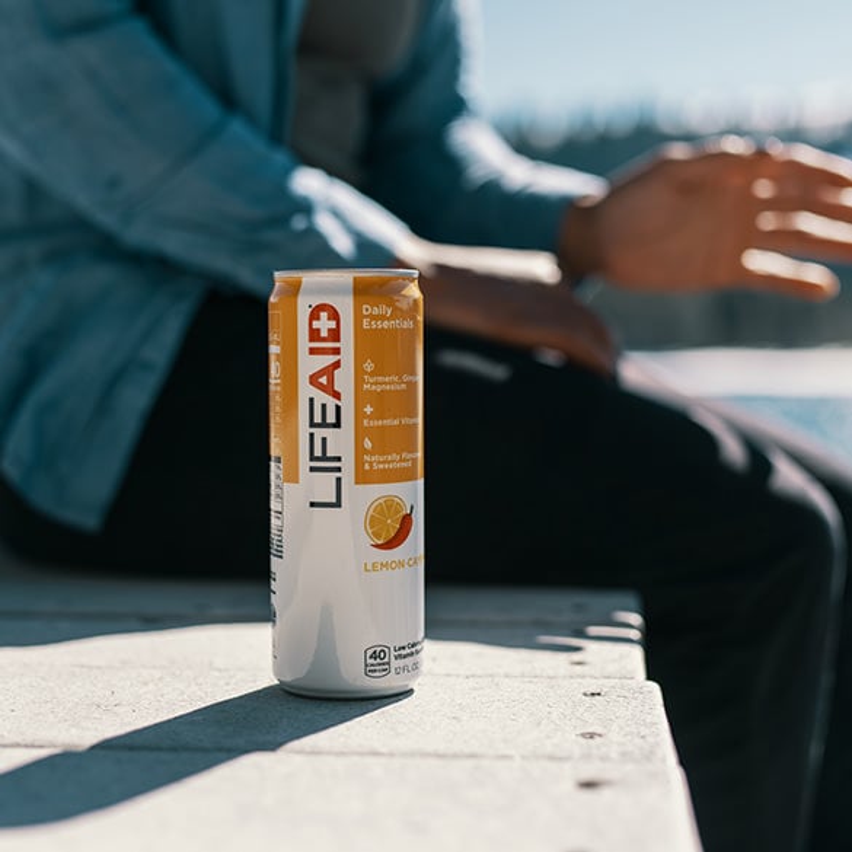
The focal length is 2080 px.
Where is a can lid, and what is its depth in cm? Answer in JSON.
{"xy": [345, 273], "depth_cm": 75.5}
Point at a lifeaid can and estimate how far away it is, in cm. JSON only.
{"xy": [345, 479], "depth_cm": 76.2}
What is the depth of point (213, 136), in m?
1.033
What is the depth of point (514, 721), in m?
0.743
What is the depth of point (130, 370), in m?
1.058
